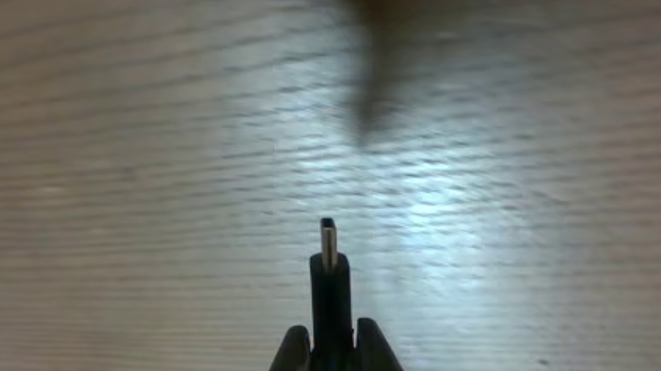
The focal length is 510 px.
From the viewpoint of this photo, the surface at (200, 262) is 0.148 m away.
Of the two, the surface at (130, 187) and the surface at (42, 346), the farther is the surface at (42, 346).
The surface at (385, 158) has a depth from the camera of 0.118 m.
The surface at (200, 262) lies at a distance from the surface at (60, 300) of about 0.060 m.
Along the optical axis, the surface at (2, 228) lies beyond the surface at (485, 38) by 0.053 m.
